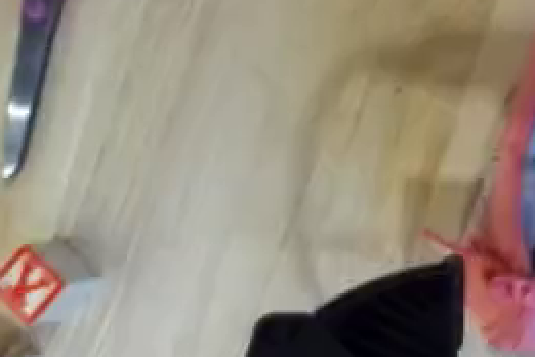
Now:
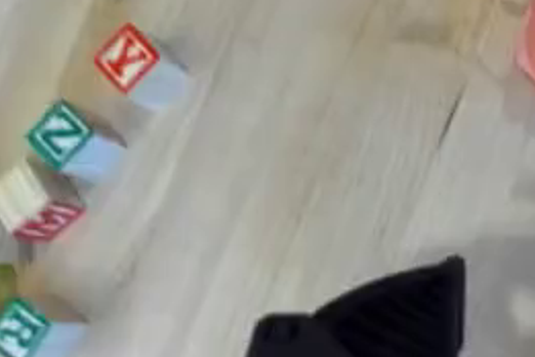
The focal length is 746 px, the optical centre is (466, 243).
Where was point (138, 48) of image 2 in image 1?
[38, 273]
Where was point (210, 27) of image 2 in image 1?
[118, 222]
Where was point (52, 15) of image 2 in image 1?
out of view
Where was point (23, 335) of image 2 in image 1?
out of view
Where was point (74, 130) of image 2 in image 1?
out of view
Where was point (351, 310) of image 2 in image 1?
on the gripper
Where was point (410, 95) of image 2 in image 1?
hidden
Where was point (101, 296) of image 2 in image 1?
out of view
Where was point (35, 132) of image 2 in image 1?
out of view
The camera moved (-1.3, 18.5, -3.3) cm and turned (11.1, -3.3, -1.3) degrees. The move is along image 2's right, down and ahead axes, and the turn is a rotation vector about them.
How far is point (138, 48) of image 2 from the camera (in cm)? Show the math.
Same point in image 1: (38, 273)
Lens distortion: small
Without the rotation = (38, 273) rotated by (-11.1, 3.3, 1.3) degrees = (81, 408)
Parallax in y = 408 - 48 = 360 px
Pixels from centre = 408 - 243 = 165 px
Depth = (focal length × move down - pixels from centre × move ahead) / parallax = (746 × 18.5 - 165 × (-3.3)) / 360 = (13801 - (-544.5)) / 360 = 14345.5 / 360 = 39.8 cm
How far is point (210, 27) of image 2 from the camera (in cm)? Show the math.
Same point in image 1: (118, 222)
Lens distortion: small
Without the rotation = (118, 222) rotated by (-11.1, 3.3, 1.3) degrees = (164, 359)
Parallax in y = 359 - 27 = 332 px
Pixels from centre = 359 - 243 = 116 px
Depth = (focal length × move down - pixels from centre × move ahead) / parallax = (746 × 18.5 - 116 × (-3.3)) / 332 = (13801 - (-382.8)) / 332 = 14183.8 / 332 = 42.7 cm
